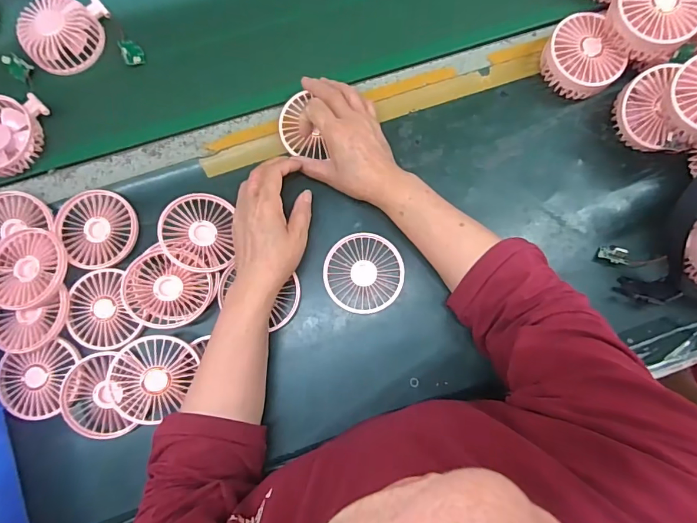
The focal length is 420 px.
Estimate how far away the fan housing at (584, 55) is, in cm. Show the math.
Edge pixels: (544, 80), (615, 32)
True span ~ 9.9 cm
Span in pixels = sqrt((615 - 544)**2 + (80 - 32)**2) = 86 px
Depth = focal length * true span / span in pixels = 420 * 9.9 / 86 = 48.3 cm
